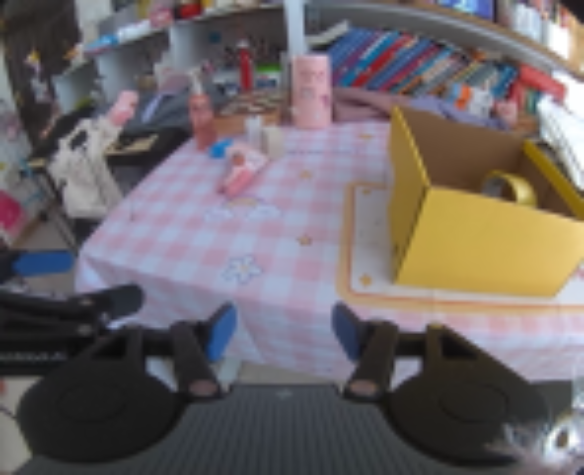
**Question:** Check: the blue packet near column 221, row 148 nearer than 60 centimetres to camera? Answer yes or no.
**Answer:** yes

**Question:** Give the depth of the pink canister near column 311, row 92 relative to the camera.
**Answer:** The camera is separated from the pink canister near column 311, row 92 by 48.3 centimetres.

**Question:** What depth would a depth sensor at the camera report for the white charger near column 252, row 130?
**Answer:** The distance between the lens and the white charger near column 252, row 130 is 47.3 centimetres.

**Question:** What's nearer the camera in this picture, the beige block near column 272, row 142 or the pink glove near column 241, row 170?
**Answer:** The beige block near column 272, row 142 and the pink glove near column 241, row 170 differ in depth, and the closer of them is the pink glove.

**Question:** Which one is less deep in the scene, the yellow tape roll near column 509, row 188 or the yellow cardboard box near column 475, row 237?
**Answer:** For the yellow tape roll near column 509, row 188 versus the yellow cardboard box near column 475, row 237, closer to the camera is the yellow cardboard box.

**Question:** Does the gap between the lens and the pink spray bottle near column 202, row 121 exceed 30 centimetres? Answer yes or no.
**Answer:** yes

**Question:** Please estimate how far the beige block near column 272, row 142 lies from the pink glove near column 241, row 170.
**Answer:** The actual distance between the beige block near column 272, row 142 and the pink glove near column 241, row 170 is close to 9.4 centimetres.

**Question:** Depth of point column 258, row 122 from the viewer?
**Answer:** In this image, the depth of point column 258, row 122 is roughly 46.6 centimetres.

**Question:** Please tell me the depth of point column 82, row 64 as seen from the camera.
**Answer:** Point column 82, row 64 is at a depth of 73.0 centimetres.

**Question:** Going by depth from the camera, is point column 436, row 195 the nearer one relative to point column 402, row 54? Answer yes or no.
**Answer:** yes

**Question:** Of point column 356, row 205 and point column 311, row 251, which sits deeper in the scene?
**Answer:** Given point column 356, row 205 and point column 311, row 251, the farther one from the lens is point column 356, row 205.

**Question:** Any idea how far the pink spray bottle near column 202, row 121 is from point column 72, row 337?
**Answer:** The distance separating the pink spray bottle near column 202, row 121 and point column 72, row 337 is roughly 47.0 centimetres.

